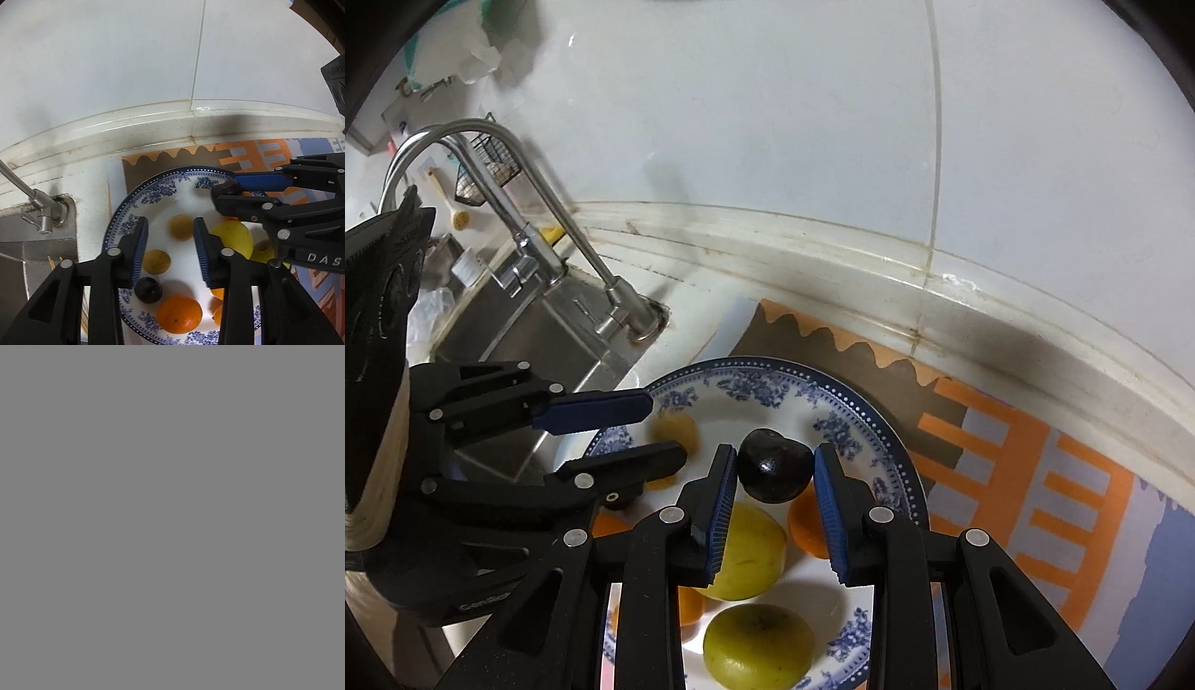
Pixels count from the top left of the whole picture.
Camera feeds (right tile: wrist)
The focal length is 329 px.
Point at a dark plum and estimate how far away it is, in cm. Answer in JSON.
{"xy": [774, 466], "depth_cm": 11.5}
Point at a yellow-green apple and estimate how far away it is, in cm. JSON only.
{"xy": [752, 552], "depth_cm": 11.7}
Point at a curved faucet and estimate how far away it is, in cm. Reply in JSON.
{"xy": [537, 179], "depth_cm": 14.9}
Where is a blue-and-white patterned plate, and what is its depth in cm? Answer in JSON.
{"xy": [749, 383], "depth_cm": 19.9}
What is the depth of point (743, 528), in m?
0.12
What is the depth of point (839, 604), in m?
0.12
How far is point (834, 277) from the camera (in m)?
0.21
